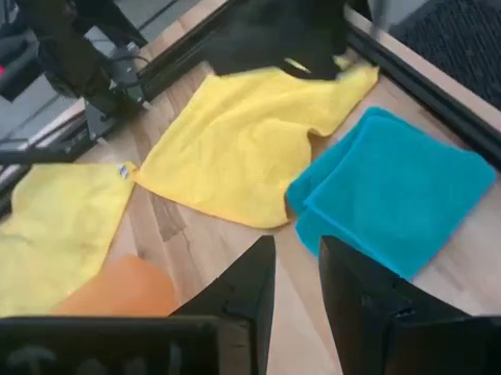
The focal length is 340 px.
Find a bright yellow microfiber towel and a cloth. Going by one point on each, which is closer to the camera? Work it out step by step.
Bright yellow microfiber towel: pixel (227, 159), depth ~ 46.3 cm
Cloth: pixel (386, 193), depth ~ 33.4 cm
Compare the depths: 33.4 < 46.3
Answer: cloth
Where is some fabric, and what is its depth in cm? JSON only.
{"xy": [129, 291], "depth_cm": 39.7}
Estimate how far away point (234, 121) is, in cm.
48.6
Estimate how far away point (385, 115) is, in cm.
37.3
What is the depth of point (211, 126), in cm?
49.8
